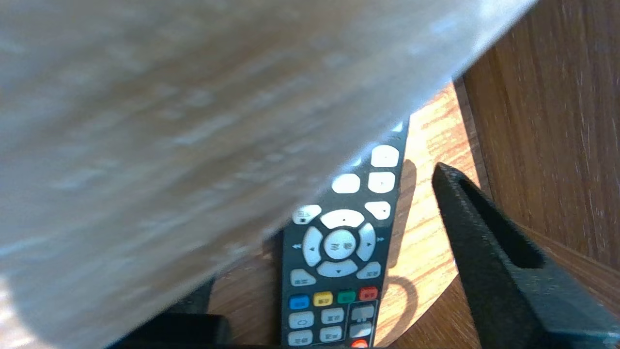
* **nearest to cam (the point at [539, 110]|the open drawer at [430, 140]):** the point at [539, 110]
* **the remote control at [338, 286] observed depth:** 13.3cm
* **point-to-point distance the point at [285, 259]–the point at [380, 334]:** 8.4cm
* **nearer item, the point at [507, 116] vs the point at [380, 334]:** the point at [507, 116]
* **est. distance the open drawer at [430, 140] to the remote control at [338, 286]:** 7.8cm
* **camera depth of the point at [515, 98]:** 12.3cm
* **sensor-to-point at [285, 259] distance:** 12.4cm
